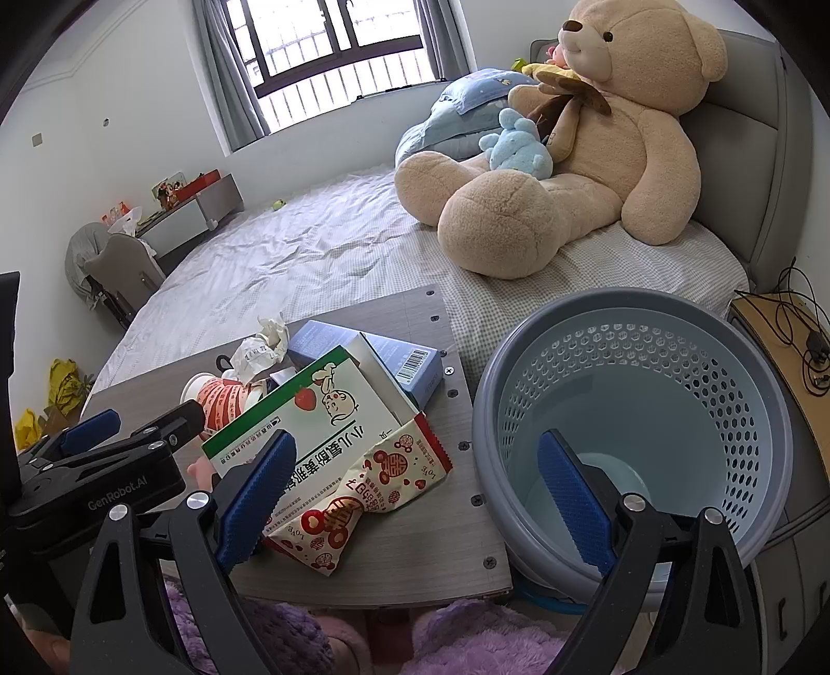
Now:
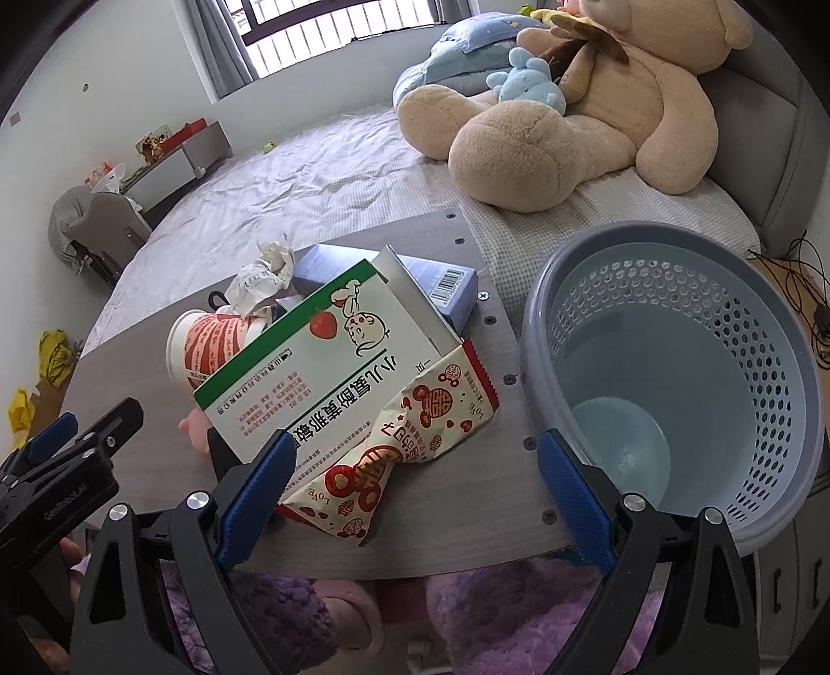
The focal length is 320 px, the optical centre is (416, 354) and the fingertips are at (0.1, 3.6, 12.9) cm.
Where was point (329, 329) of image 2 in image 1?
[310, 402]
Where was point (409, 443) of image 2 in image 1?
[369, 496]
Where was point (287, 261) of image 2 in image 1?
[282, 338]
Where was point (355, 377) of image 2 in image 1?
[329, 441]
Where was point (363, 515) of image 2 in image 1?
[332, 551]
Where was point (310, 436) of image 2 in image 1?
[293, 486]
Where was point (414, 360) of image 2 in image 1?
[378, 430]
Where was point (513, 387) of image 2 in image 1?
[466, 452]
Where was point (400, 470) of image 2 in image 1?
[365, 518]
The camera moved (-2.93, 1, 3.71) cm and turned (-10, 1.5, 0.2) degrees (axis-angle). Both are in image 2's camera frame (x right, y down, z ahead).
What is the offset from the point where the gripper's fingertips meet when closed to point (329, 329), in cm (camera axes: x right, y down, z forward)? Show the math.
Same point in image 1: (310, 402)
Lens distortion: too large to triangulate
Estimated depth ~ 16.3 cm
Right of the camera ~ -4.6 cm
Down from the camera ~ -1.3 cm
Offset = (right, down, depth) - fingertips = (-4.6, -1.3, 16.3) - (0.1, 3.6, 12.9) = (-4.7, -4.9, 3.4) cm
Between the fingers? no
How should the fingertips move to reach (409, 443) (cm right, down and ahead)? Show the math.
Same point in image 1: (369, 496)
Lens distortion: too large to triangulate
Estimated depth ~ 15.0 cm
Right of the camera = (x - centre x) * depth / focal length = (409 - 416) * 15.0 / 320 = -0.3 cm
Down from the camera = (y - centre y) * depth / focal length = (443 - 354) * 15.0 / 320 = 4.2 cm
Offset = (right, down, depth) - fingertips = (-0.3, 4.2, 15.0) - (0.1, 3.6, 12.9) = (-0.4, 0.6, 2.1) cm
Between the fingers? no
